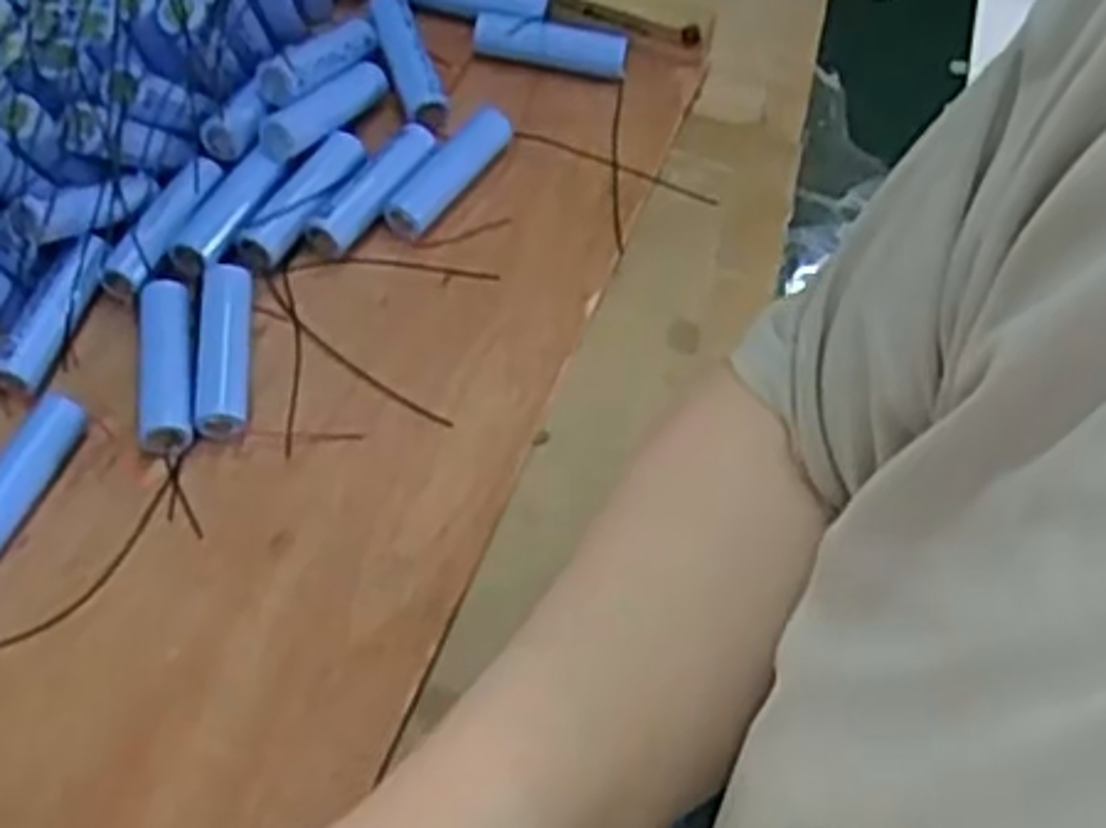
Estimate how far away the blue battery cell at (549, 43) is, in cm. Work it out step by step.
Endpoints: (472, 32), (626, 58)
Physical size: about 6.9 cm
Size in the image = sqrt((626 - 472)^2 + (58 - 32)^2) = 156 px
Focal length: about 1410 px
Depth = focal length * physical size / size in the image = 1410 * 6.9 / 156 = 62.4 cm
